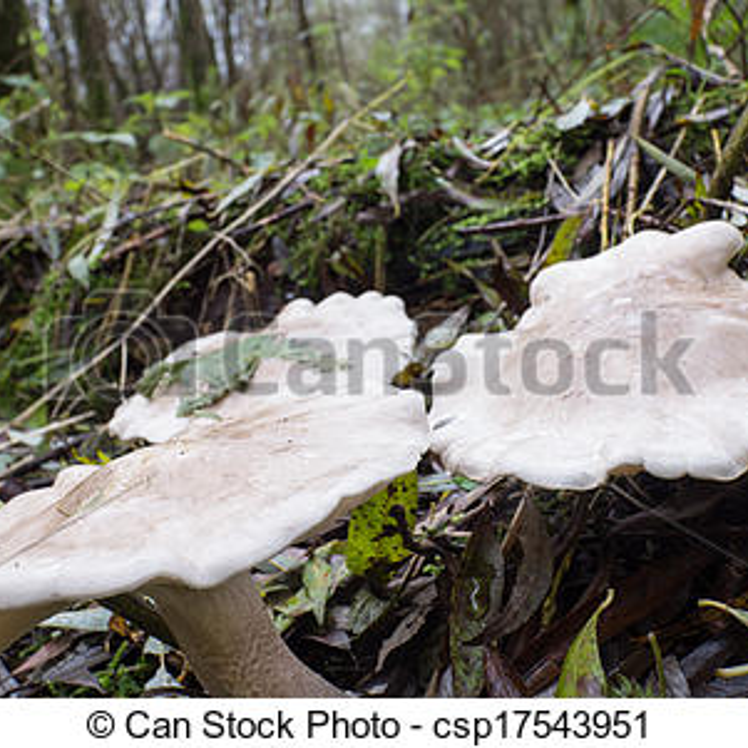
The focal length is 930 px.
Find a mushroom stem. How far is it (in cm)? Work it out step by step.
Pixel: (234, 642)
Opposite edges: (155, 585), (336, 697)
Size in pixels = sqrt((336 - 155)^2 + (697 - 585)^2) = 213 px
Real size ≈ 5.5 cm
Distance from the camera = focal length * real size / size in pixels = 930 * 5.5 / 213 = 24.0 cm
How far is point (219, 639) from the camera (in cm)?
23.7
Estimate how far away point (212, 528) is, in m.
0.195
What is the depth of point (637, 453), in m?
0.217
